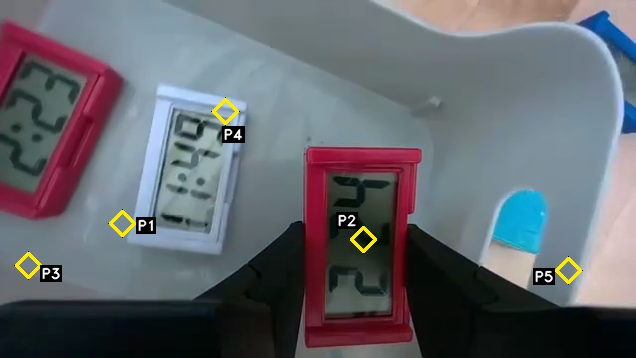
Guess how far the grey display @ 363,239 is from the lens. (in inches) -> 3.8 inches
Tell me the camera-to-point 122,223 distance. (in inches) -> 5.2 inches
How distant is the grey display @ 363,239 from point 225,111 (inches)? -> 3.3 inches
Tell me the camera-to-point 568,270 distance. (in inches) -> 3.2 inches
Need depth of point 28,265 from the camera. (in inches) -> 4.9 inches
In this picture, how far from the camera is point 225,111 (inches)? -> 5.5 inches
